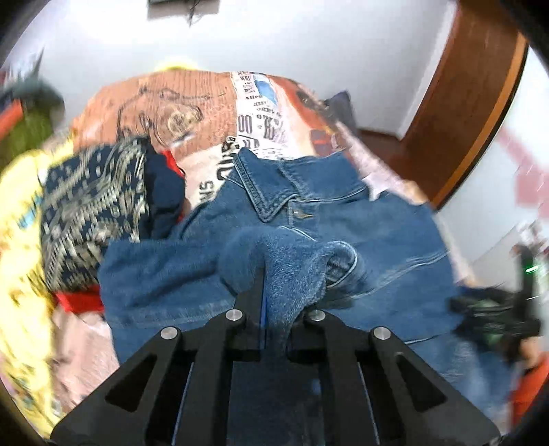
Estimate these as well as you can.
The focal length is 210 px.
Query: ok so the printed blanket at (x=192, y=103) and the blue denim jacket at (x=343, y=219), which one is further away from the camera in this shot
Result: printed blanket
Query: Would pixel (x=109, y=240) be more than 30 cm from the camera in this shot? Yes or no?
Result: no
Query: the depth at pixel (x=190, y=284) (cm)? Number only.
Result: 17.0
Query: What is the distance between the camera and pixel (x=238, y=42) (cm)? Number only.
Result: 89.8
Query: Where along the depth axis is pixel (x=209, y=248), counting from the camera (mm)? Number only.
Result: 192
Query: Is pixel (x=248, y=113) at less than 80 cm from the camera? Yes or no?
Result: yes
